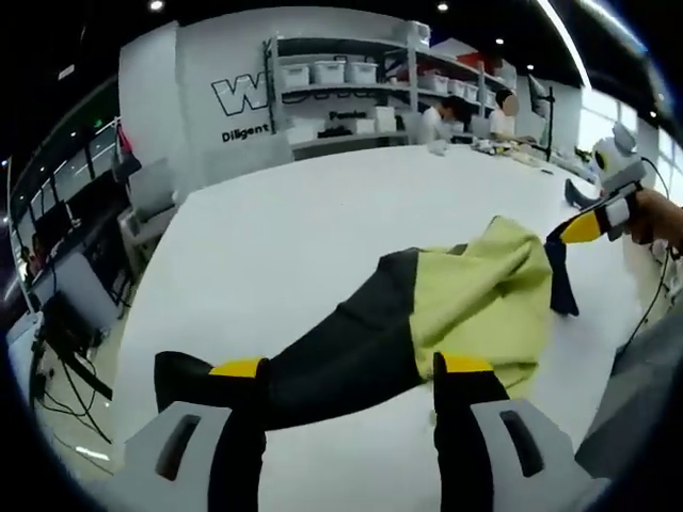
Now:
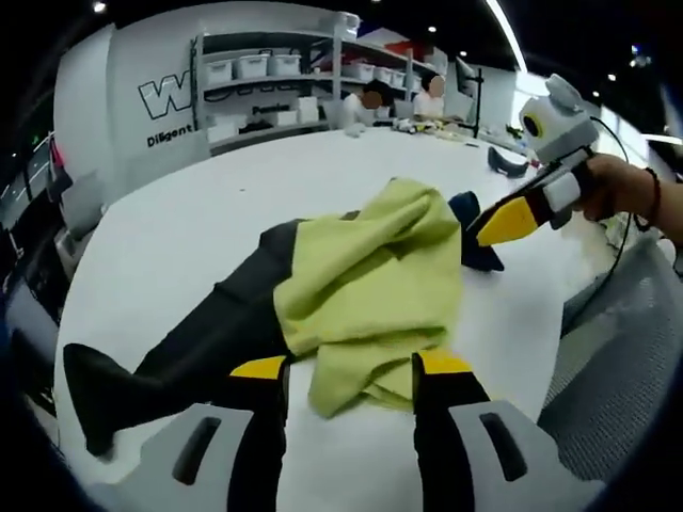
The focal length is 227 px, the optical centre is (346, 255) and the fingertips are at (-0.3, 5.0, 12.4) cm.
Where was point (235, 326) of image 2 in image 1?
[367, 350]
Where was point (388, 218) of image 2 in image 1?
[501, 261]
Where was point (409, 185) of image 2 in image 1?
[512, 227]
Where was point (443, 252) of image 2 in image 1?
[537, 294]
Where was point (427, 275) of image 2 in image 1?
[525, 316]
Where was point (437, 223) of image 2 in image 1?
[536, 269]
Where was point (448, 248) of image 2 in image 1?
[541, 291]
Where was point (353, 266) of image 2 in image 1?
[474, 303]
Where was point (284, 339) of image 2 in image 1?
[416, 366]
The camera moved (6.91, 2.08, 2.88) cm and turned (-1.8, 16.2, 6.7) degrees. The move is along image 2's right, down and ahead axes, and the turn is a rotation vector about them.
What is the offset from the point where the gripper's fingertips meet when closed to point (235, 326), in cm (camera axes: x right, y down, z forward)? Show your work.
Match in image 1: (367, 350)
Lens distortion: too large to triangulate
Depth by eye ~ 16.9 cm
Right of the camera ~ -9.4 cm
Down from the camera ~ 6.1 cm
From the fingertips = (right, down, depth) - fingertips = (-9.4, 6.1, 16.9) - (-0.3, 5.0, 12.4) = (-9.1, 1.1, 4.5) cm
If I closed now, would that point be between the fingertips? no
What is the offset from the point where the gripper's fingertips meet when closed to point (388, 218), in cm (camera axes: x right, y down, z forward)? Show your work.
Match in image 1: (501, 261)
Lens distortion: too large to triangulate
Depth by eye ~ 23.1 cm
Right of the camera ~ 4.4 cm
Down from the camera ~ -3.9 cm
From the fingertips = (right, down, depth) - fingertips = (4.4, -3.9, 23.1) - (-0.3, 5.0, 12.4) = (4.7, -8.9, 10.7) cm
If I closed now, would that point be between the fingertips? no
